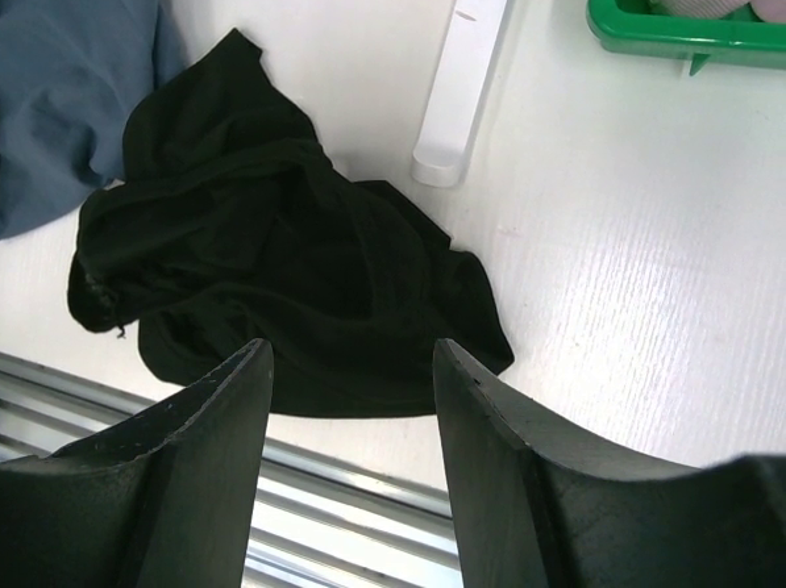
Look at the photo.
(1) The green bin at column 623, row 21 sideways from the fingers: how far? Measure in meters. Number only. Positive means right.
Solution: +0.125
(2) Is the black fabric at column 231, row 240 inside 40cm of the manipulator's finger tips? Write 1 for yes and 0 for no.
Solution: 1
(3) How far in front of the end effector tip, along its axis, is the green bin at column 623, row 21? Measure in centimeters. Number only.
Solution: 16.4
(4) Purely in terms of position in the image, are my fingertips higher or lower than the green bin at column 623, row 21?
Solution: lower
